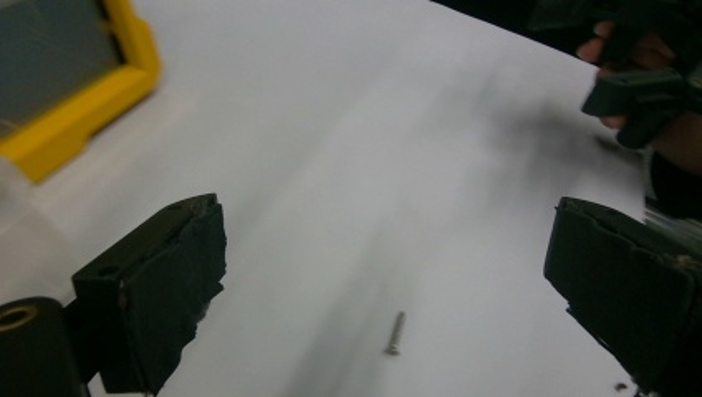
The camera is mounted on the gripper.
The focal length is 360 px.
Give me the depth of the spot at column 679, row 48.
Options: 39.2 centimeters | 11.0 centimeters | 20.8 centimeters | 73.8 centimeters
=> 20.8 centimeters
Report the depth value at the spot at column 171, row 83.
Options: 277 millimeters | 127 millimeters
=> 277 millimeters
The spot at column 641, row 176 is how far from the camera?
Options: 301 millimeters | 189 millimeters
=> 301 millimeters
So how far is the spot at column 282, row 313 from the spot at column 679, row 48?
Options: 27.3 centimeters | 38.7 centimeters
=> 27.3 centimeters
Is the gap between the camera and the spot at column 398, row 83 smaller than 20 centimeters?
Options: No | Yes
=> No
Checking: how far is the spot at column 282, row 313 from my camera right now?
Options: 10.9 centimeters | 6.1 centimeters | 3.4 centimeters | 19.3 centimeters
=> 19.3 centimeters
